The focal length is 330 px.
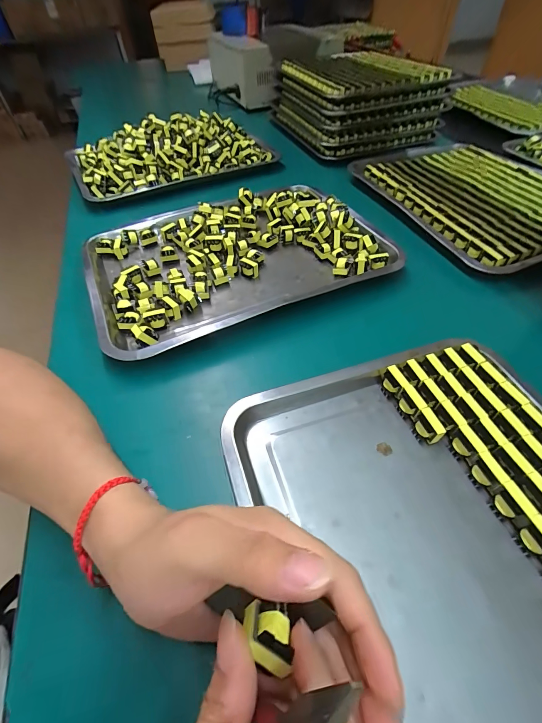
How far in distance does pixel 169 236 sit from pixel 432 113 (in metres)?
0.616

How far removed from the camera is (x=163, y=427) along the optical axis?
0.295 m

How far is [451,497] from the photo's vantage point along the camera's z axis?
0.255 m

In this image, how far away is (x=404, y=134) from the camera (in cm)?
69.6

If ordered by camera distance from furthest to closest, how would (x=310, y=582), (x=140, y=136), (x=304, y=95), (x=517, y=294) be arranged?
(x=304, y=95) > (x=140, y=136) > (x=517, y=294) > (x=310, y=582)

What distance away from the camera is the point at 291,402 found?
0.303m

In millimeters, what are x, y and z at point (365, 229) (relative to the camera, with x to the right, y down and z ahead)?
(131, -183, 456)

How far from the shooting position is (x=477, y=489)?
10.15 inches

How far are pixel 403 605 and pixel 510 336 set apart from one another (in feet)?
1.205

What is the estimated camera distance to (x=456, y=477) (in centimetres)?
26.4

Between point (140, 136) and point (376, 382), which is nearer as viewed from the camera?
point (376, 382)

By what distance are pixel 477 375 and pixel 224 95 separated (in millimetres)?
1075

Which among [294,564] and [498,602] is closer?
[294,564]

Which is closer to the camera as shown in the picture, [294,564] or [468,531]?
[294,564]

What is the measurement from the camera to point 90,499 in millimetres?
186

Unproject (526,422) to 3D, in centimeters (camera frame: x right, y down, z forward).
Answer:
(21.3, 5.0, 27.3)

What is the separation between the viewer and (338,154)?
0.689 meters

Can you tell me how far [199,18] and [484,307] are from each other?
4.915ft

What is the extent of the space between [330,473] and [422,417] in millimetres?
92

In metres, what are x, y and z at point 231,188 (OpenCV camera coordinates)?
(-0.076, -0.333, 0.632)

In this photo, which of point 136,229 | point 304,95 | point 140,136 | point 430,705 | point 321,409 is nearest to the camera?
point 430,705

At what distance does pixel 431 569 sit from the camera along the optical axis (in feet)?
0.741

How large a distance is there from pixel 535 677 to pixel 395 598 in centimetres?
8.4
